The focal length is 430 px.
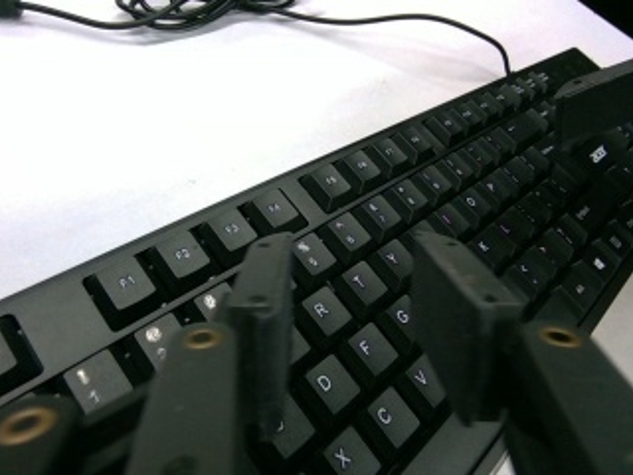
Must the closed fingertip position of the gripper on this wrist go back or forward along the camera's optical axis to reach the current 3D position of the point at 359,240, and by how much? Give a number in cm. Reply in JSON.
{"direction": "forward", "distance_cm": 4.8}

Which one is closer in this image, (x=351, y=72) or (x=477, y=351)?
(x=477, y=351)

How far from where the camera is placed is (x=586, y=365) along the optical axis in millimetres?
61

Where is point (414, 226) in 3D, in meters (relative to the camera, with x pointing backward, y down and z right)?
(-0.176, -0.004, 0.040)

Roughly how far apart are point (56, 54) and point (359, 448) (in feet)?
0.694

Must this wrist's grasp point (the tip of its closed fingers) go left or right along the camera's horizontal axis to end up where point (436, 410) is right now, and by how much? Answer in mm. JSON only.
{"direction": "right", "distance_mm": 29}

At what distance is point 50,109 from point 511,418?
0.200 meters

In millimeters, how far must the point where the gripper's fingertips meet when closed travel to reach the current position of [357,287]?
38

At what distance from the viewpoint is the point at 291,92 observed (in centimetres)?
23.5

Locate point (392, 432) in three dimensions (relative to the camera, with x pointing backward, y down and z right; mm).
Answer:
(-128, 59, 23)

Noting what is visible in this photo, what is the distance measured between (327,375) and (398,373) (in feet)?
0.091

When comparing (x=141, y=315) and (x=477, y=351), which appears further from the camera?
(x=141, y=315)

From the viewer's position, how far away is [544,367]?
0.199 feet

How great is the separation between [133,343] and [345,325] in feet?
0.212

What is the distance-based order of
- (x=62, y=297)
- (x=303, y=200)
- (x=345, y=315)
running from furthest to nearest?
(x=303, y=200) > (x=345, y=315) > (x=62, y=297)

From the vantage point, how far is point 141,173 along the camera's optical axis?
177 mm

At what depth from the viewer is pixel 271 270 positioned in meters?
0.088

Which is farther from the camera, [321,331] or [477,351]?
[321,331]

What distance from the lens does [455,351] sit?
0.080m

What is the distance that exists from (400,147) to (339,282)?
3.28 inches

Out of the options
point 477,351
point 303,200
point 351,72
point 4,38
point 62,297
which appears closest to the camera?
point 477,351

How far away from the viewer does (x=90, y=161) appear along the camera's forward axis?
172mm

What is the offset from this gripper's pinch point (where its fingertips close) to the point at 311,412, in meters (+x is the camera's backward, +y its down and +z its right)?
(-0.014, 0.044, -0.012)

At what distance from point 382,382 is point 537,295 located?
0.083 m

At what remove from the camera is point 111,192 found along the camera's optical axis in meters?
0.167

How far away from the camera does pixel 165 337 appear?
122mm

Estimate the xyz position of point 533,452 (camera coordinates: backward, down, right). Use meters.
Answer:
(-0.063, 0.032, 0.032)
